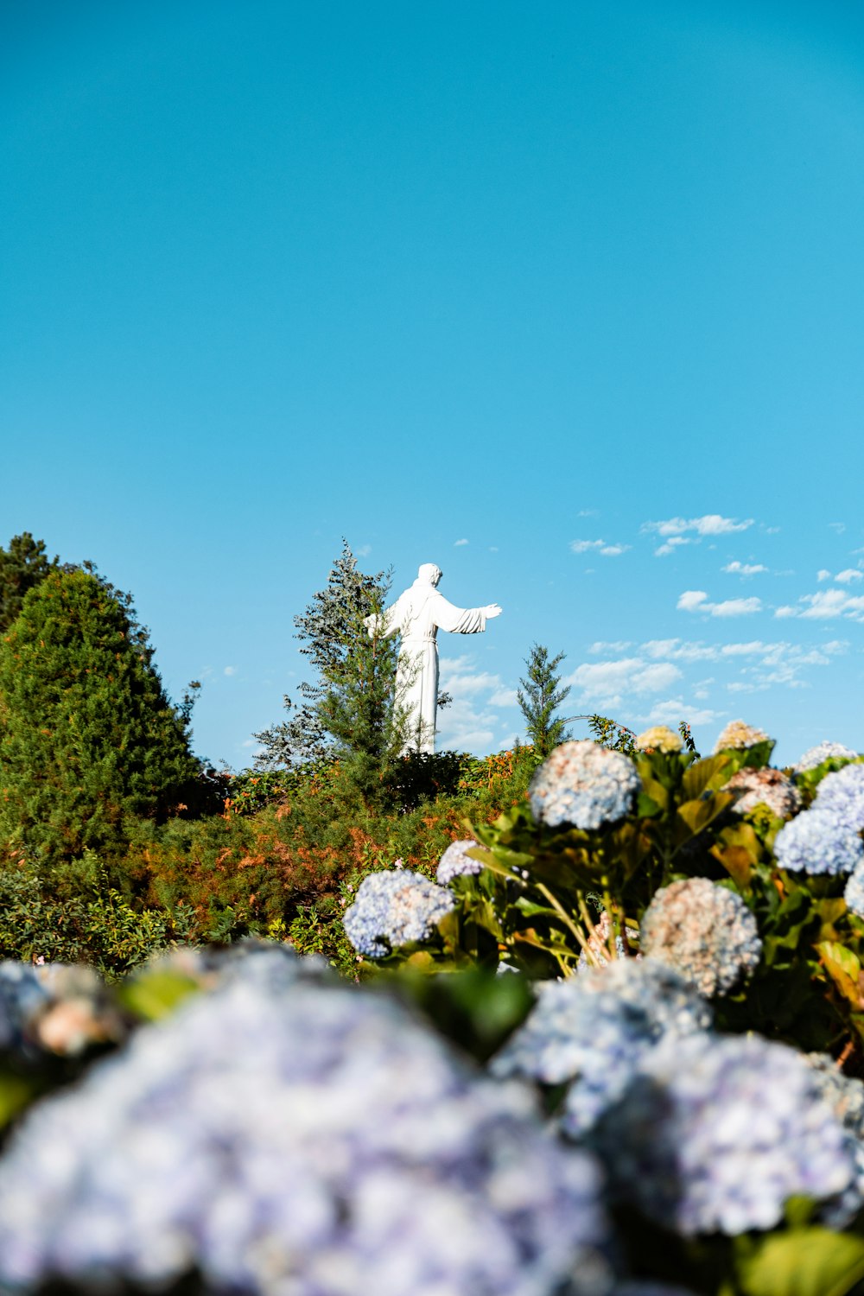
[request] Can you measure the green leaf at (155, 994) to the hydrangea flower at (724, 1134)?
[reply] Estimated: 15.5 inches.
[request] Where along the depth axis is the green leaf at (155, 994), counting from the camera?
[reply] The depth is 33.3 inches.
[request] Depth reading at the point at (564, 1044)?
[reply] It's roughly 34.3 inches from the lens.
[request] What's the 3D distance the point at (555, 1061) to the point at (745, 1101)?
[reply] My estimate is 5.1 inches.
